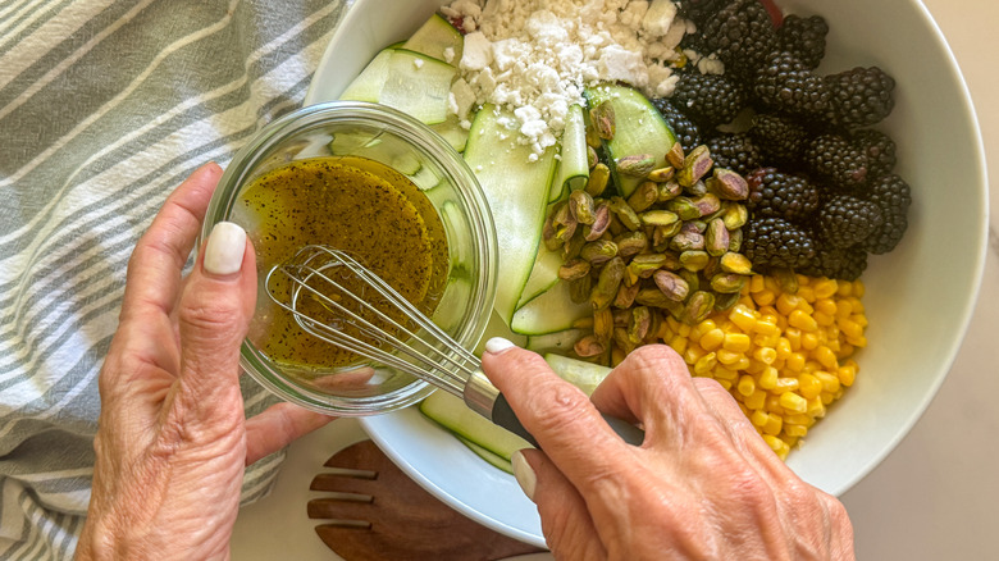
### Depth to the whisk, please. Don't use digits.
Thirty-five centimetres.

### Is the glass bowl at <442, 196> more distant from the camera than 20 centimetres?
Yes.

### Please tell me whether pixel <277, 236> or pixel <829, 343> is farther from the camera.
Pixel <829, 343>.

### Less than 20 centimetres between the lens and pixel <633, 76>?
No.

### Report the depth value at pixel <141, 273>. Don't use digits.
Thirty-five centimetres.

